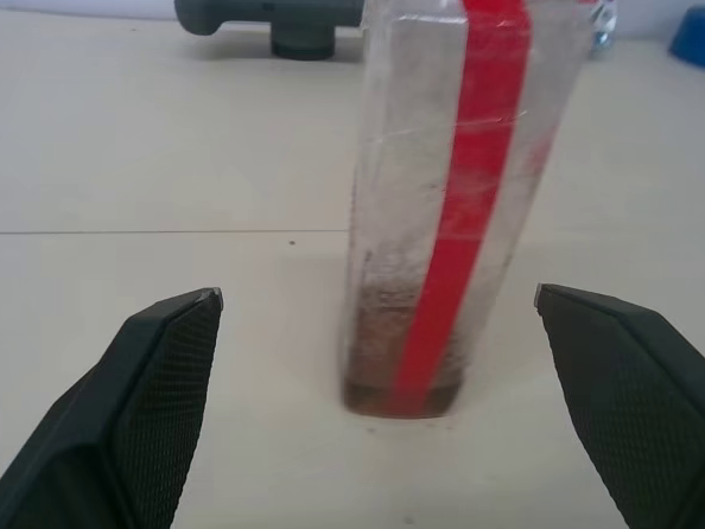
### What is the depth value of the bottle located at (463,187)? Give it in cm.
11.6 cm

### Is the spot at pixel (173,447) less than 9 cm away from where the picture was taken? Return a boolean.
true

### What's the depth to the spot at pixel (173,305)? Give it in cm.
8.5 cm

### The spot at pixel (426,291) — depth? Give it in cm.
13.6 cm

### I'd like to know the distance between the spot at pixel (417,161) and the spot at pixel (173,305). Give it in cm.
6.3 cm

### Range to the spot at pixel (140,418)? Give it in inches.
2.5 in

